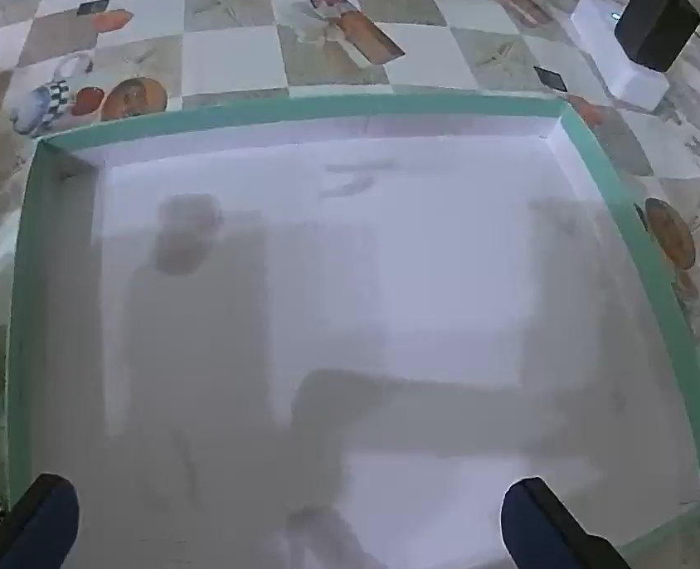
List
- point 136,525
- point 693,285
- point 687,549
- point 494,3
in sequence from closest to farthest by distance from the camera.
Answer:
1. point 136,525
2. point 687,549
3. point 693,285
4. point 494,3

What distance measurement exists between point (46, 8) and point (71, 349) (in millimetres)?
304

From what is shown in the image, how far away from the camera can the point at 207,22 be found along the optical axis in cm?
30.6

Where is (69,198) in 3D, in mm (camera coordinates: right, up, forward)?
(-138, 46, 224)

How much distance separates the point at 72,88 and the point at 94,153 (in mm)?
85

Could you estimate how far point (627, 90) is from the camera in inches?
13.29

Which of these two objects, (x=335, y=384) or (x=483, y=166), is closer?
(x=335, y=384)

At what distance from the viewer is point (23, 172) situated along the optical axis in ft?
0.77

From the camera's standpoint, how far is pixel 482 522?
0.604 ft

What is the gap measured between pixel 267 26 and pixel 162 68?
0.254 feet

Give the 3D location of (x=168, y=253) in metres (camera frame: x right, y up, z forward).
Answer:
(-0.081, 0.015, 0.218)

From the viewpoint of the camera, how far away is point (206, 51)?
11.48 inches

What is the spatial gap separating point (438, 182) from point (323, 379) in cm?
12.2

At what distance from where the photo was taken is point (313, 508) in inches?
7.02

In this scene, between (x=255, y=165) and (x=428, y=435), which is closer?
(x=428, y=435)

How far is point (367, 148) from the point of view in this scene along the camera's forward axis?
0.26m

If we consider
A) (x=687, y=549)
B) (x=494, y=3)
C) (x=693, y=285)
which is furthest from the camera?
(x=494, y=3)

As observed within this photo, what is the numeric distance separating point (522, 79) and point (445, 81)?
0.06 m

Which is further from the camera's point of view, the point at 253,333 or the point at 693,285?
the point at 693,285

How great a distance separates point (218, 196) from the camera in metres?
0.24

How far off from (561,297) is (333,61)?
19.3 centimetres

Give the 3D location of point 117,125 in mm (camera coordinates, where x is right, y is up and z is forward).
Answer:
(-108, 78, 217)

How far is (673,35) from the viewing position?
29.3cm
